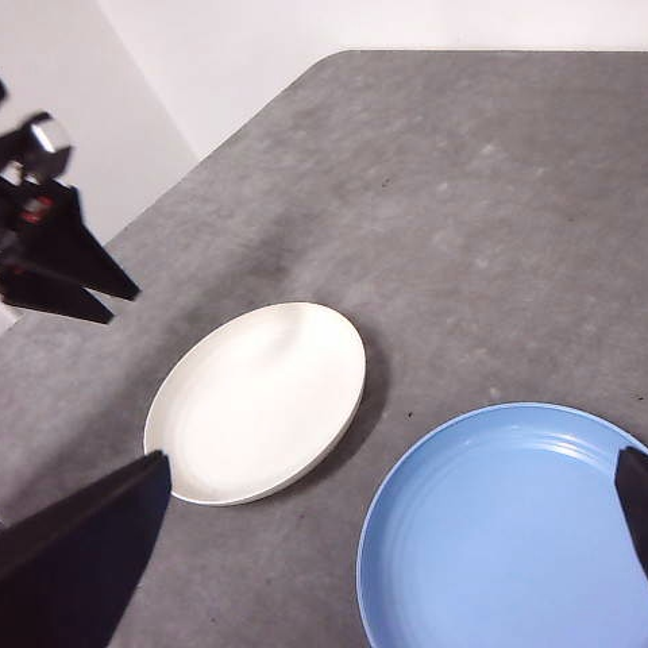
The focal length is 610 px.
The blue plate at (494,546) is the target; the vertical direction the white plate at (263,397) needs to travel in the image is down.
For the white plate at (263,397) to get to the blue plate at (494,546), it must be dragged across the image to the right.
